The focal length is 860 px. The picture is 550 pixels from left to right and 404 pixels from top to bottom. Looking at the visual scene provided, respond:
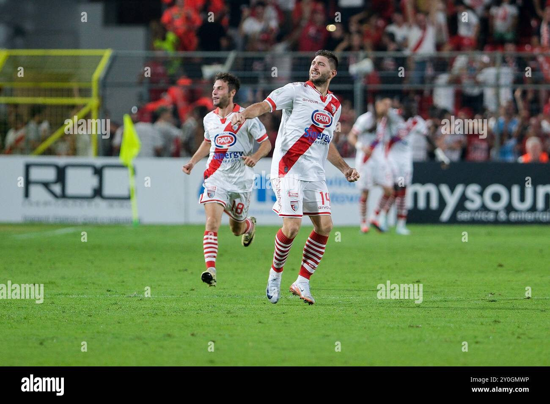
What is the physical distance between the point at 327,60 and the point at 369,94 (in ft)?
38.0

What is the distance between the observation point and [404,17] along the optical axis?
75.3ft

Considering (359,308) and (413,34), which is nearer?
(359,308)

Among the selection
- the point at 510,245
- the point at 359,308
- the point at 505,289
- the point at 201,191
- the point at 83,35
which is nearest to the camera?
the point at 359,308

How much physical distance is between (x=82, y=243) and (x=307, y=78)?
271 inches

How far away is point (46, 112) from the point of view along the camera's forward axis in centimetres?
2042

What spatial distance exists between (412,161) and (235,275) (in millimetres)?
9130

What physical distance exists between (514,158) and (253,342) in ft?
47.6

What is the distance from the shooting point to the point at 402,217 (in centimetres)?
1758

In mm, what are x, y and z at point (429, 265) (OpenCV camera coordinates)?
(2191, 896, 12188)

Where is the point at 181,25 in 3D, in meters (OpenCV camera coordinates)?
(-2.43, -4.60, 22.38)

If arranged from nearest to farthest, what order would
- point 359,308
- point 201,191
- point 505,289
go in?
point 359,308 → point 505,289 → point 201,191

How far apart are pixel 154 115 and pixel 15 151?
3303 mm

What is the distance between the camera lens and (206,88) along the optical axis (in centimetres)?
2022

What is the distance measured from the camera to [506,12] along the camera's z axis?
22641 mm

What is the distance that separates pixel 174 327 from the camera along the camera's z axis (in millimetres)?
7137

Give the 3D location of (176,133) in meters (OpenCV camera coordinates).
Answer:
(-2.32, -1.61, 20.17)

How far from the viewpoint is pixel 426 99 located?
2025 cm

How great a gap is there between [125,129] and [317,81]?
10662 mm

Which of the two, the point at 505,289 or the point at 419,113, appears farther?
the point at 419,113

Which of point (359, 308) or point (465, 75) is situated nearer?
point (359, 308)

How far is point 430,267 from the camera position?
39.2 feet

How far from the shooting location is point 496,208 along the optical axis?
19016 millimetres
